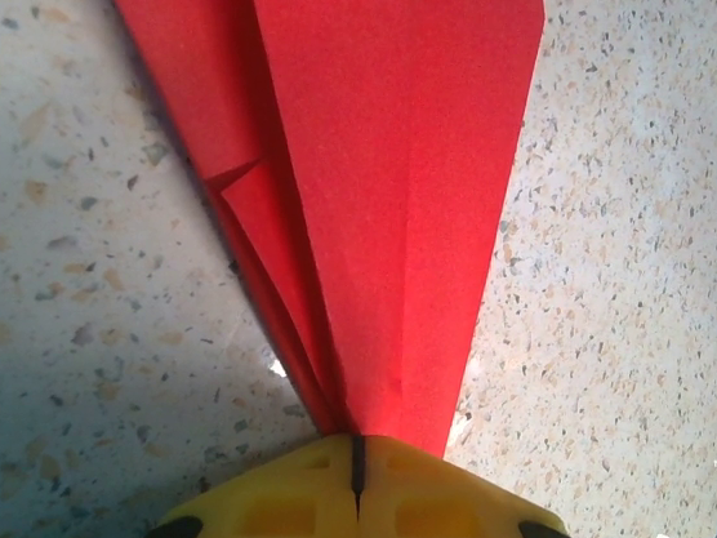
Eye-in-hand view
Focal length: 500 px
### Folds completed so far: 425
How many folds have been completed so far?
425 folds have been completed so far.

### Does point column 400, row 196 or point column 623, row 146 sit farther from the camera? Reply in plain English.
Depth comparison of point column 400, row 196 and point column 623, row 146: the farther is point column 623, row 146.

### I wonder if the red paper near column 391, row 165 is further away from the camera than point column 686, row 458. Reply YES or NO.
NO

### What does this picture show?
A piece of folded red paper lies over a pale speckled surface, with its narrow end at a yellow gripper.

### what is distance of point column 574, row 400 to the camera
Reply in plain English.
In this image, the depth of point column 574, row 400 is roughly 143 millimeters.

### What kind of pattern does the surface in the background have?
It is pale with scattered grey and tan specks.

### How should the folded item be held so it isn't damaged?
Gently, without crushing the folds.

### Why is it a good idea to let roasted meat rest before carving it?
Resting helps the meat keep its juices when it is cut.

